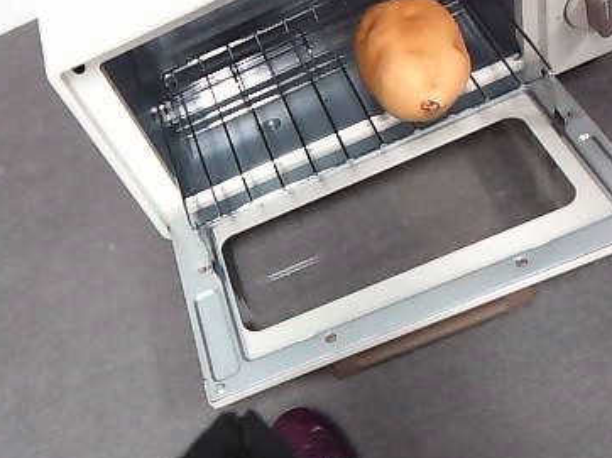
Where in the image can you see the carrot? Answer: I can't see the carrot here.
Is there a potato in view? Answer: Yes
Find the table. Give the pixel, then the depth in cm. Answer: (7, 315), 62 cm
